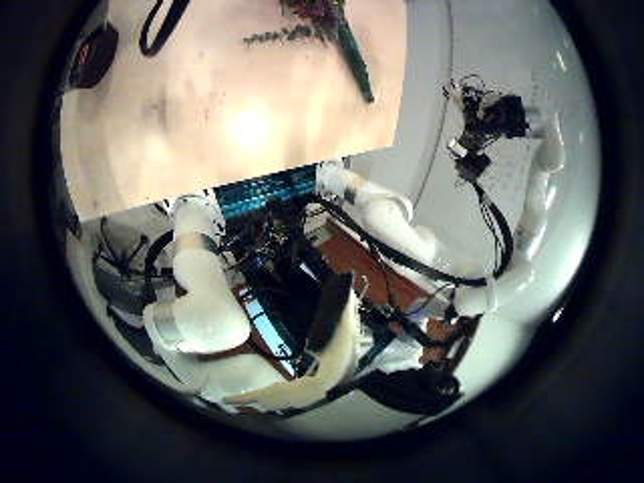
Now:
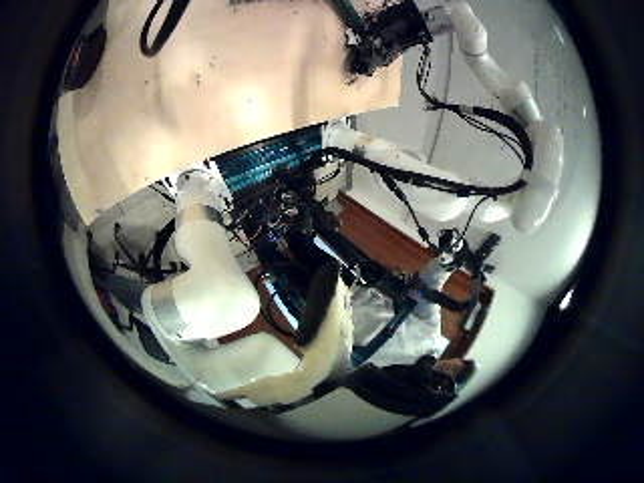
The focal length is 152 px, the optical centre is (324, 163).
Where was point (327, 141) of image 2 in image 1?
[320, 179]
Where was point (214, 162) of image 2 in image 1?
[212, 190]
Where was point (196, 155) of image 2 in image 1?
[196, 185]
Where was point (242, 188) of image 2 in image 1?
[235, 215]
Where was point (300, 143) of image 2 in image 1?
[295, 179]
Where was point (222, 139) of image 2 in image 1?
[223, 172]
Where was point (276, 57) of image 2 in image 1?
[284, 98]
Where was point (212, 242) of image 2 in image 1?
[210, 272]
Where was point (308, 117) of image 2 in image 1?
[307, 157]
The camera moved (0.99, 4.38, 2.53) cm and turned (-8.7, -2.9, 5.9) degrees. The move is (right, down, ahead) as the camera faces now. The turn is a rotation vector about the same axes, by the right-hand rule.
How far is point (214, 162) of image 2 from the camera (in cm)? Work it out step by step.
In image 1: (212, 190)
Lens distortion: too large to triangulate
Depth by eye ~ 31.1 cm
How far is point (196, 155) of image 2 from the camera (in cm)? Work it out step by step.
In image 1: (196, 185)
Lens distortion: too large to triangulate
Depth by eye ~ 24.7 cm
